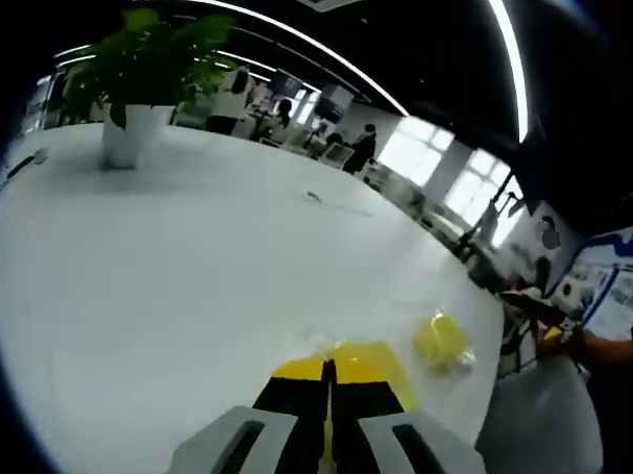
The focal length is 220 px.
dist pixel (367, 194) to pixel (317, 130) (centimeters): 297
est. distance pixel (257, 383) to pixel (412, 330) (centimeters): 23
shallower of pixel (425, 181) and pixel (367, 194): pixel (367, 194)
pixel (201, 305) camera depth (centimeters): 17
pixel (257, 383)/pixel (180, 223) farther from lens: pixel (180, 223)
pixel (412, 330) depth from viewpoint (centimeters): 28
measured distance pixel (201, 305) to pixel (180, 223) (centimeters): 13
